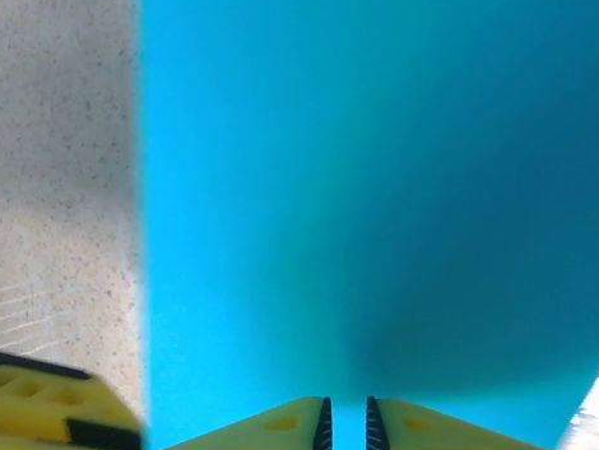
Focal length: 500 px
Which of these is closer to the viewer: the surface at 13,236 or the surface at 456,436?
The surface at 456,436.
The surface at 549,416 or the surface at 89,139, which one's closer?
The surface at 549,416.
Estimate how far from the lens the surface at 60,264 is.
13.6 inches.
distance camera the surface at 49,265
14.4 inches.
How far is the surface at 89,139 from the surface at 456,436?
9.9 inches.
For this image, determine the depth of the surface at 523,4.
3.8 inches.
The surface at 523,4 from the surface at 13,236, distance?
16.7 inches.
